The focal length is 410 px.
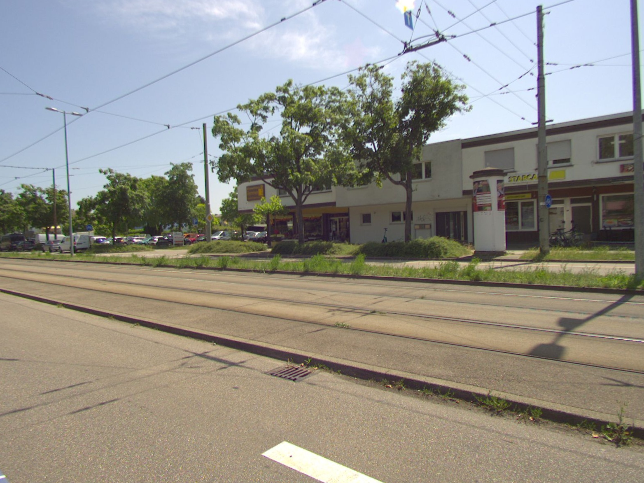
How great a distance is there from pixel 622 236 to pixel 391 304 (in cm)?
2127

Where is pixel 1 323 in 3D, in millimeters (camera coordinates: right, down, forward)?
(-6248, 1543, 7543)

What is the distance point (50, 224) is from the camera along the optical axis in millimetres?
55484

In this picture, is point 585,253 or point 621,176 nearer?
point 585,253

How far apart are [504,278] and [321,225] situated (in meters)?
34.1

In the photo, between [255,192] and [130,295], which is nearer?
[130,295]

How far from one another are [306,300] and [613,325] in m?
5.30

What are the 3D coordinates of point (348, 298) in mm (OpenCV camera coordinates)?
(558, 1216, 9131)

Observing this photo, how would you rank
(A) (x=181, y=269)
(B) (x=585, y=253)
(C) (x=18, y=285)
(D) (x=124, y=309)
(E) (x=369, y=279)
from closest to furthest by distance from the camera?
(D) (x=124, y=309), (E) (x=369, y=279), (C) (x=18, y=285), (A) (x=181, y=269), (B) (x=585, y=253)

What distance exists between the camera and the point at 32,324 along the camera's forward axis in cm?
742

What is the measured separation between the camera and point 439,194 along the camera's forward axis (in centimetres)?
2867

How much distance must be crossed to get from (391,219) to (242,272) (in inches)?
786

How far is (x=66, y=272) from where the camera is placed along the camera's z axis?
18718 mm

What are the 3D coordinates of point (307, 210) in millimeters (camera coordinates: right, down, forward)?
(-1395, -2803, 38214)

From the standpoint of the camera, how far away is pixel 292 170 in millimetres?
30128

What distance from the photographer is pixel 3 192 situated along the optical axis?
67604 mm

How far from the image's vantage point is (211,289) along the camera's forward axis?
441 inches

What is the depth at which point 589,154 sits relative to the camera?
23.8 meters

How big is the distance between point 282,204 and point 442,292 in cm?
2875

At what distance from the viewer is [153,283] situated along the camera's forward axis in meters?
13.2

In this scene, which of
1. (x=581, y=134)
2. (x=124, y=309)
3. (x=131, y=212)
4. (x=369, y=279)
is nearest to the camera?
(x=124, y=309)

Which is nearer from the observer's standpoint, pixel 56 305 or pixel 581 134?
pixel 56 305

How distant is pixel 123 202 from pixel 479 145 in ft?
115
